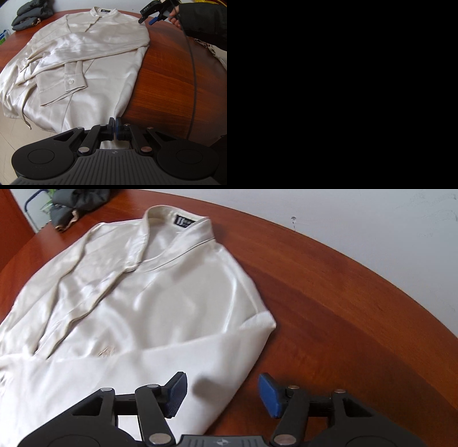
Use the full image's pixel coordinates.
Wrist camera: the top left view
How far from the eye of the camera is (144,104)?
8.28 inches

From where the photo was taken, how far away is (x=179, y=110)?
0.21 meters

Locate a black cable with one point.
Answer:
(194, 71)

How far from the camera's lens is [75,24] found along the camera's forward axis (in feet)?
1.25

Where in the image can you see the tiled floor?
(12, 136)

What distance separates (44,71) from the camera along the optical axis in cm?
22.6

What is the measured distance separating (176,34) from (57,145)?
60.4 centimetres

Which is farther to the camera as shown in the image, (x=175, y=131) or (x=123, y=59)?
(x=123, y=59)

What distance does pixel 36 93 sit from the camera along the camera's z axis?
0.20 m

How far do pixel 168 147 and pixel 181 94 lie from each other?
215mm

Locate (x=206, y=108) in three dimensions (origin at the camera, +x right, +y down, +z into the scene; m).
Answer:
(0.250, 0.037, 0.214)

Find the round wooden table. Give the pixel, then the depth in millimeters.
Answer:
[167, 79], 249 millimeters

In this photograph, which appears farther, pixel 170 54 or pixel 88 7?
pixel 88 7

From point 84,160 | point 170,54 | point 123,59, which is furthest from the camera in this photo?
point 170,54

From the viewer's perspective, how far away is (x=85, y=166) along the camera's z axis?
0.152 feet

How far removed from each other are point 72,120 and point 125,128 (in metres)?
0.12

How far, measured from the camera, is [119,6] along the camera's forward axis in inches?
20.22

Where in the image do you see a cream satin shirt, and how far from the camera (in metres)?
(90, 59), 0.262 metres

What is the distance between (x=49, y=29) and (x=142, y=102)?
50.3cm

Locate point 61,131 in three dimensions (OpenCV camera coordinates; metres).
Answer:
(-0.099, 0.066, 0.170)

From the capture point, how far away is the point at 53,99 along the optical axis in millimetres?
195
